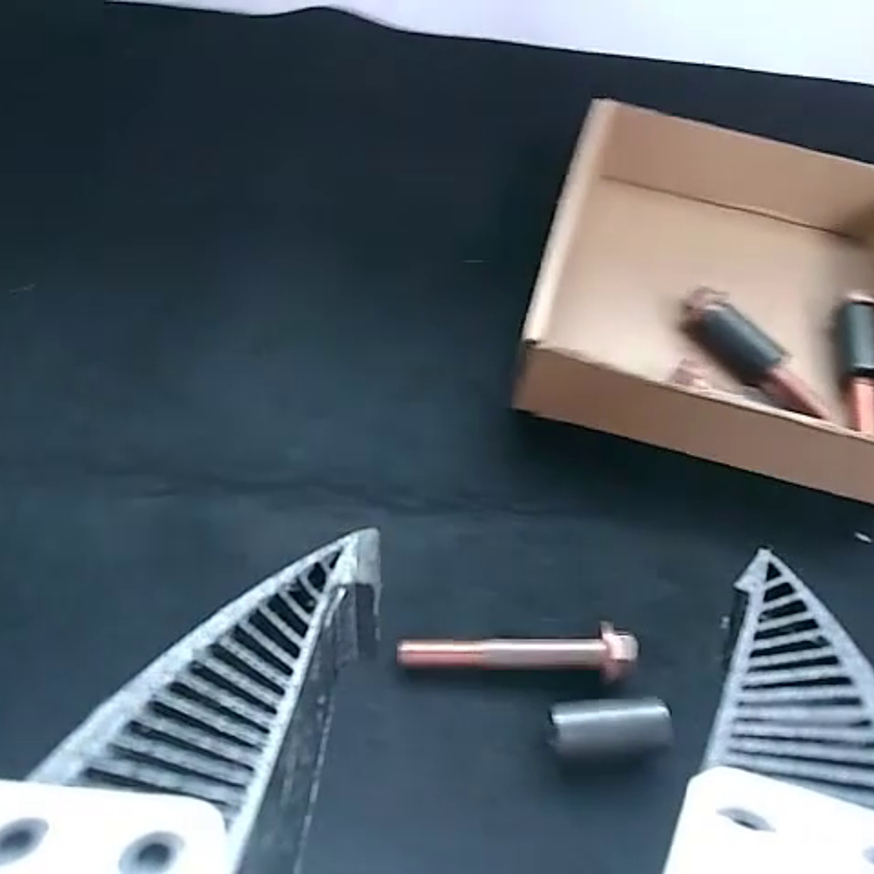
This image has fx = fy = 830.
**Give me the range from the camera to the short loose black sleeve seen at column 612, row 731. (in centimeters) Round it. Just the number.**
24

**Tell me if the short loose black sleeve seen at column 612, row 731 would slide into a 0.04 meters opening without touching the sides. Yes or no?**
yes

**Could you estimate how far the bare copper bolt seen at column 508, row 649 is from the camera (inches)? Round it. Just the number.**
10

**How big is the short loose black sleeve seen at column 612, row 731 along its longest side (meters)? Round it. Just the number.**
0.03

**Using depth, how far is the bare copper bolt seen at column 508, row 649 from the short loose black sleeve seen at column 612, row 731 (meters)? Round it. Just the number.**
0.04

